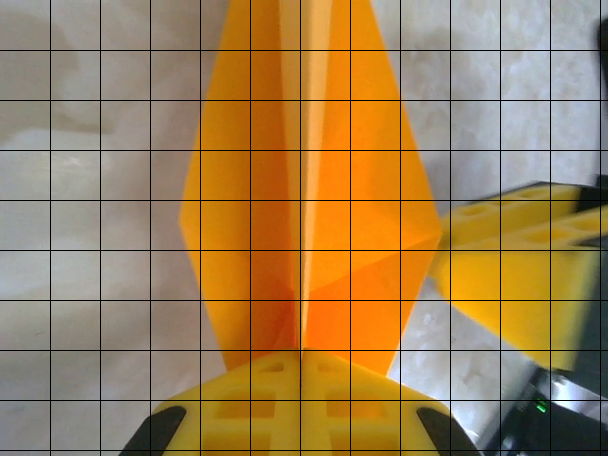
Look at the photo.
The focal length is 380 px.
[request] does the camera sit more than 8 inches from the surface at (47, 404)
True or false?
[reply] False.
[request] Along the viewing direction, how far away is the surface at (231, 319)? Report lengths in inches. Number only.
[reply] 3.9
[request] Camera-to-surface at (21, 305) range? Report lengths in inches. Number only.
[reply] 3.2
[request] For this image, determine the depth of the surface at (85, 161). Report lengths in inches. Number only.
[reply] 3.4
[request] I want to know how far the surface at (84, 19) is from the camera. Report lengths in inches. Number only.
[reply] 3.3
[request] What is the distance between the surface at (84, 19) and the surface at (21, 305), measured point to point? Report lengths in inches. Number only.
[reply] 2.6
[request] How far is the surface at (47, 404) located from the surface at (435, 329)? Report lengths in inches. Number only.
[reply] 7.7
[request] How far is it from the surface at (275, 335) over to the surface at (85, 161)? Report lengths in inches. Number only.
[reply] 2.5
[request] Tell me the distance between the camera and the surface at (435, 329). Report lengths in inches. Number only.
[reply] 8.8
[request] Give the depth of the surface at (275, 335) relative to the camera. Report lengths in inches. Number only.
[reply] 4.0
